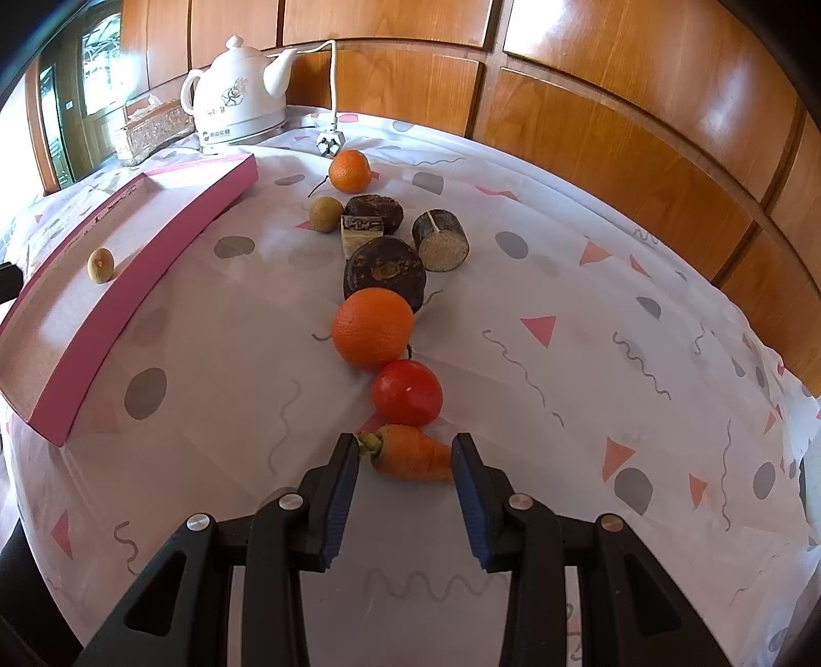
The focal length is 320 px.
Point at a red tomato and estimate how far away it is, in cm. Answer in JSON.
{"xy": [406, 392], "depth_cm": 12.7}
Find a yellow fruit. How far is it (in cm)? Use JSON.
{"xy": [326, 212], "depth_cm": 20.3}
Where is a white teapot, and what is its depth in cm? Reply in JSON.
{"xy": [232, 112], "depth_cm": 29.0}
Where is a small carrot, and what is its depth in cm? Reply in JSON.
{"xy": [403, 452], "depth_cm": 11.9}
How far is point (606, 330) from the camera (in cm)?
20.0
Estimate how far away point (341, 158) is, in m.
0.229
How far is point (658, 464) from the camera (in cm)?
14.0
